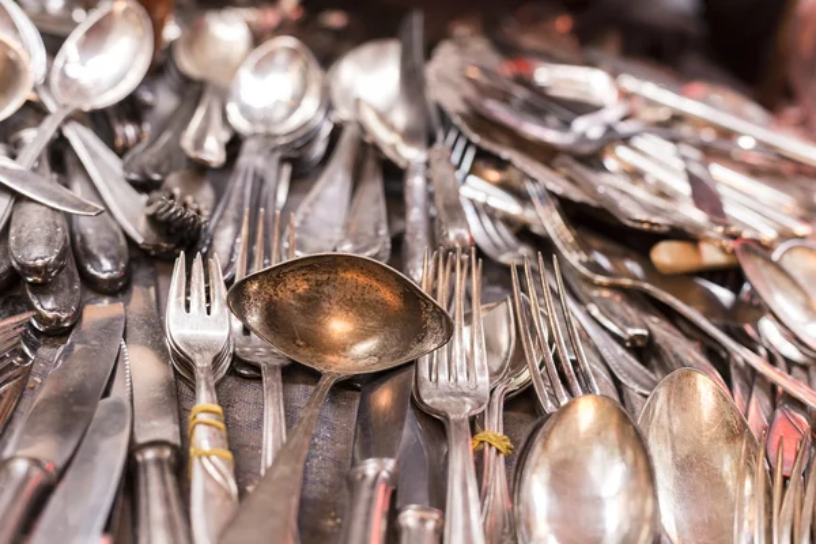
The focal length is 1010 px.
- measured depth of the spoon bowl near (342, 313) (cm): 40.0
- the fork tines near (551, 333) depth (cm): 43.3
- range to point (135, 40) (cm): 55.3
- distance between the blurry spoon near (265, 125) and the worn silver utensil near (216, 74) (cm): 8.4
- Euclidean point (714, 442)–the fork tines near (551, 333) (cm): 8.1
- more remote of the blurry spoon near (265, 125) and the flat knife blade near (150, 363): blurry spoon
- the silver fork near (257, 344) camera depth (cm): 40.1
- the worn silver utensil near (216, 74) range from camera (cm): 60.1
